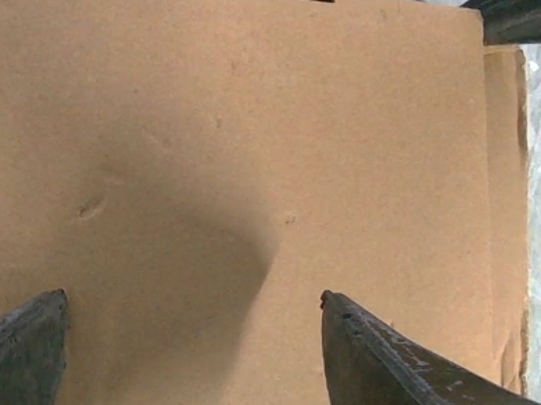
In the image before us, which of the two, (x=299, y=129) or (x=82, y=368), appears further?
(x=299, y=129)

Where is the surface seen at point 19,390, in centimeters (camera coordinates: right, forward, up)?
(-5.0, 11.1, -3.7)

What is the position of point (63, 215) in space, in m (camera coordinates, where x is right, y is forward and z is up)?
(-0.051, 0.142, -0.003)

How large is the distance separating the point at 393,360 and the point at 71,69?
0.104 metres

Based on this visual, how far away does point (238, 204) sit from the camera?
16.6 cm

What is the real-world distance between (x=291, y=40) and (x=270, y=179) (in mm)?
42

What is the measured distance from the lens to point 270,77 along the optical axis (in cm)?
17.3

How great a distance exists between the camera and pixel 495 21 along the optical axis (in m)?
0.208

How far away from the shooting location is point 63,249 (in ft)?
0.466

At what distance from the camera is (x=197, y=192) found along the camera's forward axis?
160mm

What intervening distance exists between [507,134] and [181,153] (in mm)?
122

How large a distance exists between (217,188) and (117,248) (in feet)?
0.106

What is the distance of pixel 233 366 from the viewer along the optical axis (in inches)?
6.39

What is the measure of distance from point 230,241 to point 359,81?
0.066m

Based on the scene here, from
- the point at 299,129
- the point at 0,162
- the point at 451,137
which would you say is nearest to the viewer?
the point at 0,162

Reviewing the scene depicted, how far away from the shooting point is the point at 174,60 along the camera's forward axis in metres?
0.159

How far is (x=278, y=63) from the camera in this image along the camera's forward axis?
0.572 ft

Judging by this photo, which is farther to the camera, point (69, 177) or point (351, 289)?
point (351, 289)

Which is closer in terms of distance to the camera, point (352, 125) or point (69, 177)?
point (69, 177)

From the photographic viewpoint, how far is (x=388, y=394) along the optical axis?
0.093 meters

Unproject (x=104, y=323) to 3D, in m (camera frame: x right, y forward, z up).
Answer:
(-0.042, 0.146, -0.031)

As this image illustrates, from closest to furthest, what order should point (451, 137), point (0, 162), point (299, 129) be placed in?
point (0, 162)
point (299, 129)
point (451, 137)

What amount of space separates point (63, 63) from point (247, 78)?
51 millimetres
